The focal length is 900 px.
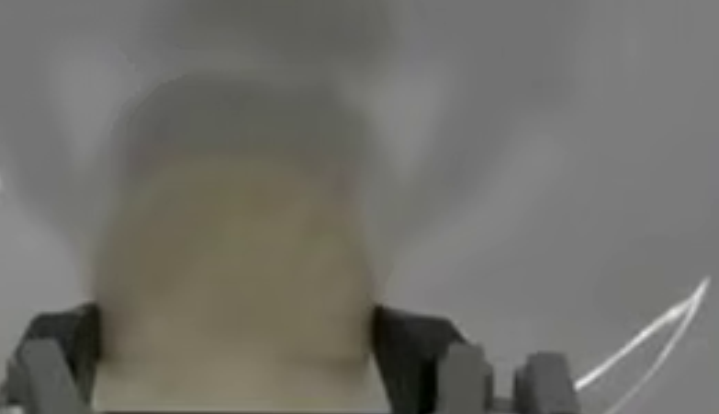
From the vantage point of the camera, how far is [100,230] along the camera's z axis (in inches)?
9.14

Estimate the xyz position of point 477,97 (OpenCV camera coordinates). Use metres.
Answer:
(0.032, -0.031, 0.260)

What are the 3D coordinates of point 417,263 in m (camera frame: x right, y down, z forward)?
(0.015, 0.015, 0.265)

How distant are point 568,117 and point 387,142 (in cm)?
5.3

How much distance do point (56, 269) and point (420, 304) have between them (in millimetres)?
103

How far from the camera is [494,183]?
0.27 meters

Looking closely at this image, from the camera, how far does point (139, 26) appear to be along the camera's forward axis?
9.07 inches

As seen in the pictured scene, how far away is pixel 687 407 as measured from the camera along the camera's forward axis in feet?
0.99

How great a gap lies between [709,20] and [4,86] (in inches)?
7.71

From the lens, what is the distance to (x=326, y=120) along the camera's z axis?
24.9cm

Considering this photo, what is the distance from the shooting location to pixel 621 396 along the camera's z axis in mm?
294

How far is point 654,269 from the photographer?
0.28m

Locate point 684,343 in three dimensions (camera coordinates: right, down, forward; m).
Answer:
(0.094, 0.039, 0.296)

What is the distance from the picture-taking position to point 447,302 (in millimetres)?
270

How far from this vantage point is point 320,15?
9.57 inches
